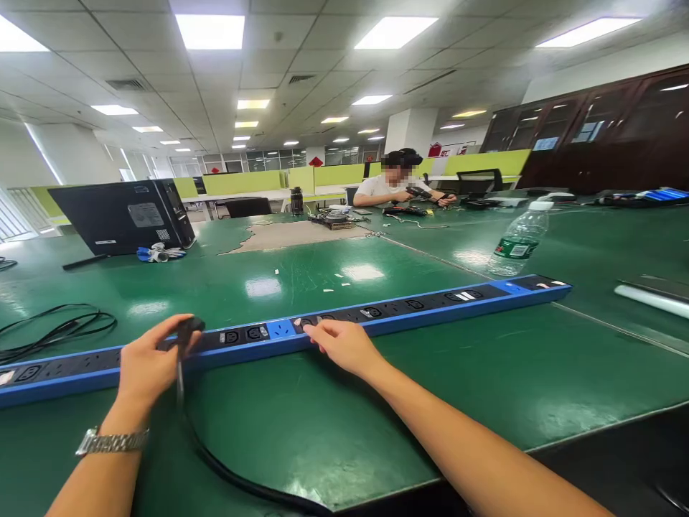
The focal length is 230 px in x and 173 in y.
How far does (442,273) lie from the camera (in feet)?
2.362

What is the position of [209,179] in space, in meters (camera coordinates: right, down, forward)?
(-2.526, -2.030, 3.816)

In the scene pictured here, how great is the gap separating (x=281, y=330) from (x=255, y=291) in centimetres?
22.5

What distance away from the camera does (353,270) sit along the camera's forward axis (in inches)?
27.04

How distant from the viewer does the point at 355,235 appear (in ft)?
3.549

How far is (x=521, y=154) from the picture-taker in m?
4.307

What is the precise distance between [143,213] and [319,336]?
37.26 inches

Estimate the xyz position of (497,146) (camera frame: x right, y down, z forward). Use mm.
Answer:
(2848, -2929, 5606)

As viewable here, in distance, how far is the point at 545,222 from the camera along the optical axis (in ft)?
2.111

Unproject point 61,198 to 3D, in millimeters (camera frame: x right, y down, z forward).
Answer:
(-1031, -303, 585)

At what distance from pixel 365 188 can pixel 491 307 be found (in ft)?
5.403

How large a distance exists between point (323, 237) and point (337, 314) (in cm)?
66.8

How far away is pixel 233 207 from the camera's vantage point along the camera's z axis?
1.937 meters

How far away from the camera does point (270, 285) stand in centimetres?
57.8

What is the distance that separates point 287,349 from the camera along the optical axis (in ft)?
1.137

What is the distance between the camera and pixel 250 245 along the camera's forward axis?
0.919 m

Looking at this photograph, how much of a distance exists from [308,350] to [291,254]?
20.20 inches
